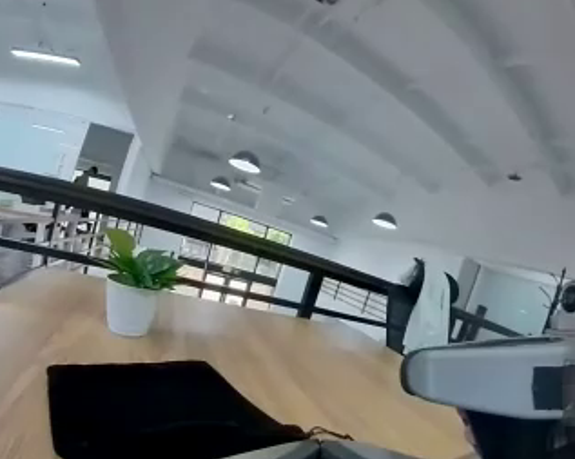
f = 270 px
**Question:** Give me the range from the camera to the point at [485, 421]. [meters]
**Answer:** It's 0.099 m away.

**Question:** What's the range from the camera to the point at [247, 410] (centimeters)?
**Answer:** 30.7 cm, roughly.

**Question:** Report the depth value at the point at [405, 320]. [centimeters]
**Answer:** Around 105.5 cm.

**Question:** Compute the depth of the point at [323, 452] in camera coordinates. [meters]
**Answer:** 0.077 m from the camera.

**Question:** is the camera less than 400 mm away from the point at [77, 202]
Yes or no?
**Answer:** no

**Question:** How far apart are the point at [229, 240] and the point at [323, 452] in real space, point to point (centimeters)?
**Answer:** ~98.6 cm

